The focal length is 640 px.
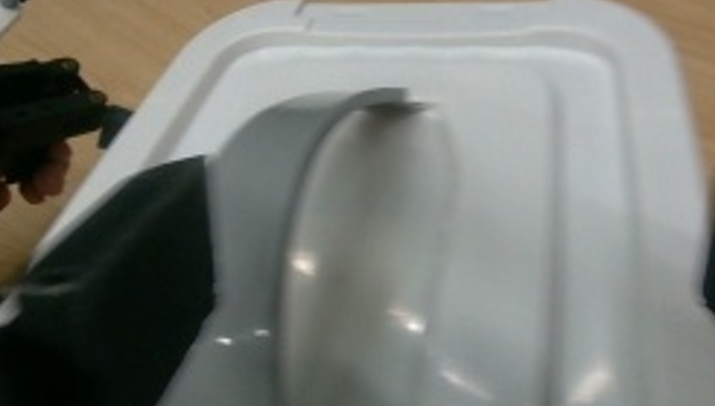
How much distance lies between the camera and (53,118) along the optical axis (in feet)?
0.919

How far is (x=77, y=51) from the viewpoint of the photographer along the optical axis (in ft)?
1.636

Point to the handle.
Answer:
(363,255)

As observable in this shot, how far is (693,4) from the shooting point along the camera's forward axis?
0.380 m

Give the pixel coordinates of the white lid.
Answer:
(608, 94)

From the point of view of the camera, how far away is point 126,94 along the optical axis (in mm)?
449

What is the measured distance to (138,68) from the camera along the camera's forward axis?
0.467m

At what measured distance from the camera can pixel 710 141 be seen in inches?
12.46

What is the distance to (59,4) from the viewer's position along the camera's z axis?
1.803ft

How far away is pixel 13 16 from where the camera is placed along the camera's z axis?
0.234m
